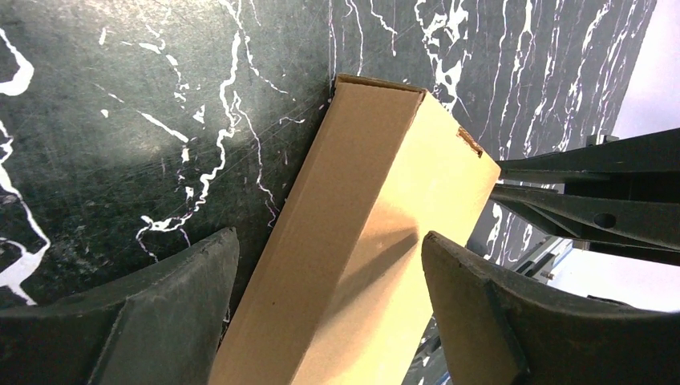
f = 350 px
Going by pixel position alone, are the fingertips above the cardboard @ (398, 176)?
No.
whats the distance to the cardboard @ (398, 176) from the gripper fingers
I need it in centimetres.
4.2cm, roughly.
